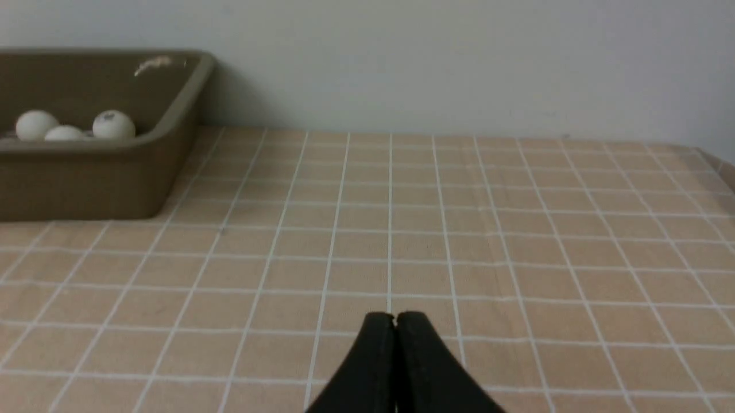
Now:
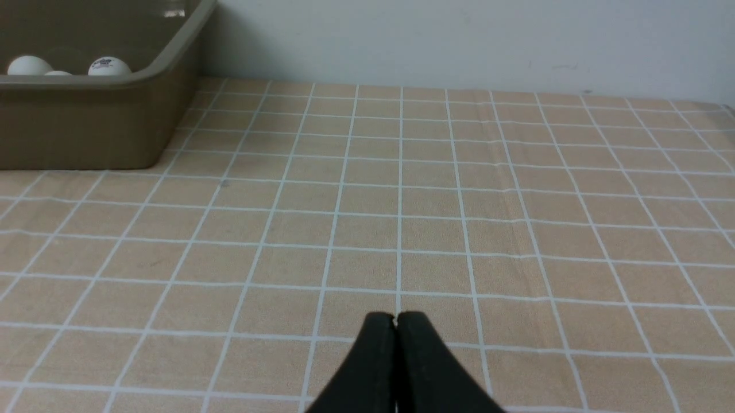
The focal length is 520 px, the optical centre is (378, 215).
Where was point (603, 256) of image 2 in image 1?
[580, 297]
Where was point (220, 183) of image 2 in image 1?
[220, 231]
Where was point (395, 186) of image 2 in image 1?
[385, 231]
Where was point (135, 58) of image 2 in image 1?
[137, 110]
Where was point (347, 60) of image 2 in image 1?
[339, 109]
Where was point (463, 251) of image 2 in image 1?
[449, 294]
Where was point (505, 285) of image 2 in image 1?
[488, 327]
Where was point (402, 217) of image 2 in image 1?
[392, 261]
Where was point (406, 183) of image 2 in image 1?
[395, 228]
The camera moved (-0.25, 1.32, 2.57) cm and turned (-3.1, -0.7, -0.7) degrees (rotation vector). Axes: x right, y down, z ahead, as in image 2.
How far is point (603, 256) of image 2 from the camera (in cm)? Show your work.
Match in image 1: (580, 297)
Lens distortion: small
Corrected for the turn = (580, 297) rotated by (3.1, 0.7, 0.7) degrees = (585, 271)
Disparity in x = 585 - 603 = -18 px
Pixels from centre = 585 - 378 = 207 px
Depth = (focal length * move right - pixels from centre * move ahead) / disparity = (520 * (-0.25) - 207 * 2.57) / (-18) = (-130 - 531.99) / (-18) = -661.99 / (-18) = 36.8 cm
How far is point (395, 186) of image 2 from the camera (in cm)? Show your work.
Match in image 1: (385, 231)
Lens distortion: small
Corrected for the turn = (385, 231) rotated by (3.1, 0.7, 0.7) degrees = (391, 203)
Disparity in y = 203 - 186 = 17 px
Pixels from centre = 203 - 215 = -12 px
Depth = (focal length * move down - pixels from centre * move ahead) / disparity = (520 * 1.32 - (-12) * 2.57) / 17 = (686.4 - (-30.84)) / 17 = 717.24 / 17 = 42.2 cm
